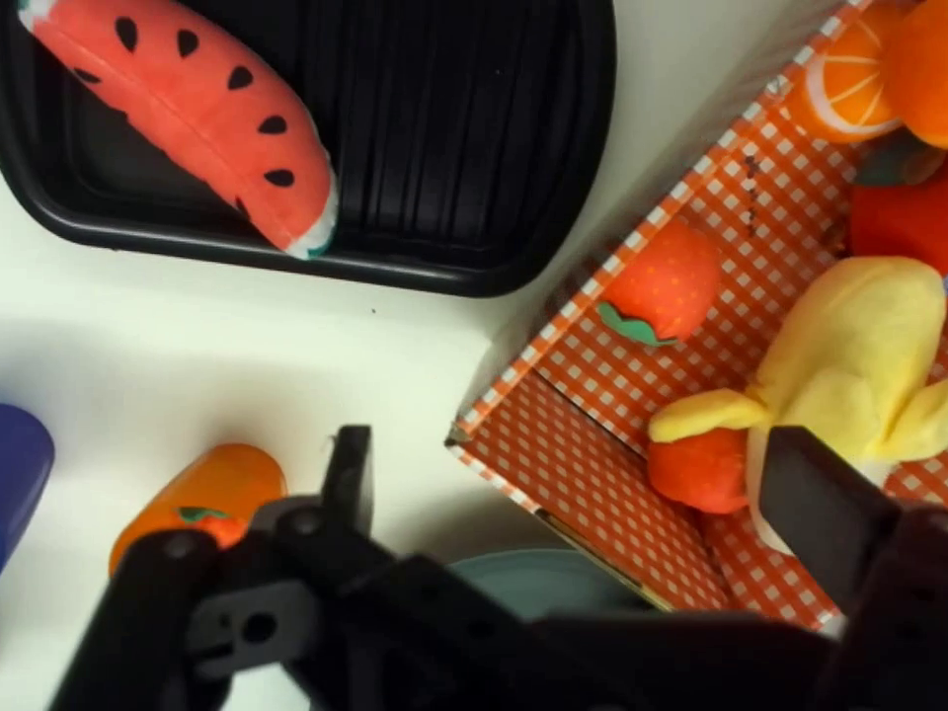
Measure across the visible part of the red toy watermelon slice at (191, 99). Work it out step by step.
Physical size ≈ 5.3 cm
Edges: (153, 145), (241, 42)
Size in the image = √((241 − 153)² + (145 − 42)²) = 135 px
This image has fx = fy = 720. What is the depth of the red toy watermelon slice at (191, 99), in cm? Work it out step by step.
Distance = focal length × physical size ÷ size in the image = 720 × 5.3 ÷ 135 = 28.3 cm
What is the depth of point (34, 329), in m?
0.358
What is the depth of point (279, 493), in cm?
36.7
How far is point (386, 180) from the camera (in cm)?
33.1
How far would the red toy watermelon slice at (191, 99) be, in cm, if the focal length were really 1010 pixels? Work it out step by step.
Distance = focal length × physical size ÷ size in the image = 1010 × 5.3 ÷ 135 = 39.7 cm
